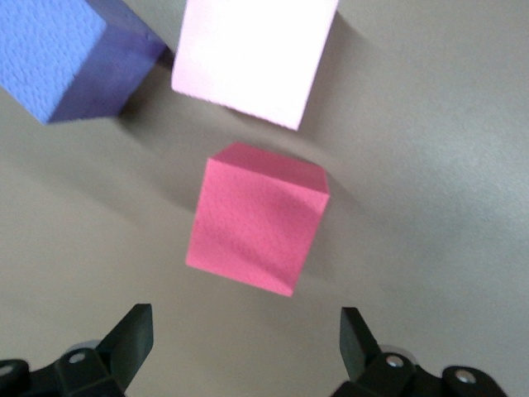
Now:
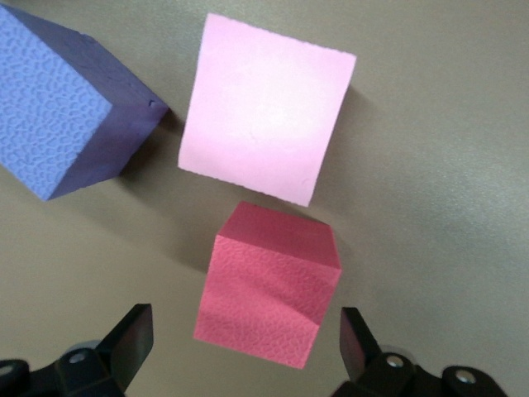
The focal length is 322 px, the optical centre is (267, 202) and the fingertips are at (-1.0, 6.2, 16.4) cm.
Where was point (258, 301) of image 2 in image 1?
[247, 226]
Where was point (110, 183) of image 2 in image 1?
[109, 122]
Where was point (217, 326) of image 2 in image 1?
[208, 251]
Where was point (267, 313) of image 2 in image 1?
[255, 238]
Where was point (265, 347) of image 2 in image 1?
[254, 274]
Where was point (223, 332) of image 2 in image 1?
[213, 257]
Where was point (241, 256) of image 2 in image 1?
[232, 181]
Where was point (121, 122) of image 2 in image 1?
[117, 48]
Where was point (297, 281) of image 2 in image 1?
[286, 207]
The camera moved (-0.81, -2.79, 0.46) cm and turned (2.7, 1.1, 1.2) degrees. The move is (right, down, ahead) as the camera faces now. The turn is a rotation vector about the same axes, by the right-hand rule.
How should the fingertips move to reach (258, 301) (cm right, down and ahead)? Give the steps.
Same point in image 1: (247, 226)
Lens distortion: small
Corrected for the turn = (247, 226) rotated by (-2.7, -1.1, -1.2) degrees = (241, 242)
Parallax in y = 242 - 301 = -59 px
Pixels from centre = 242 - 202 = 40 px
Depth = (focal length * move down - pixels from centre * move ahead) / parallax = (322 * (-2.79) - 40 * 0.46) / (-59) = (-898.38 - 18.4) / (-59) = -916.78 / (-59) = 15.5 cm
Right of the camera = (x - centre x) * depth / focal length = (258 - 267) * 15.5 / 322 = -0.4 cm
Down from the camera = (y - centre y) * depth / focal length = (301 - 202) * 15.5 / 322 = 4.8 cm
Offset = (right, down, depth) - fingertips = (-0.4, 4.8, 15.5) - (-1.0, 6.2, 16.4) = (0.6, -1.4, -0.9) cm
Between the fingers? maybe
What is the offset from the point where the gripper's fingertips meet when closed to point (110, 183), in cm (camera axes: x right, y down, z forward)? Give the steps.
Same point in image 1: (109, 122)
Lens distortion: small
Corrected for the turn = (109, 122) rotated by (-2.7, -1.1, -1.2) degrees = (101, 141)
Parallax in y = 141 - 183 = -42 px
Pixels from centre = 141 - 202 = -61 px
Depth = (focal length * move down - pixels from centre * move ahead) / parallax = (322 * (-2.79) - (-61) * 0.46) / (-42) = (-898.38 - (-28.06)) / (-42) = -870.32 / (-42) = 20.7 cm
Right of the camera = (x - centre x) * depth / focal length = (110 - 267) * 20.7 / 322 = -10.1 cm
Down from the camera = (y - centre y) * depth / focal length = (183 - 202) * 20.7 / 322 = -1.2 cm
Offset = (right, down, depth) - fingertips = (-10.1, -1.2, 20.7) - (-1.0, 6.2, 16.4) = (-9.1, -7.4, 4.3) cm
Between the fingers? no
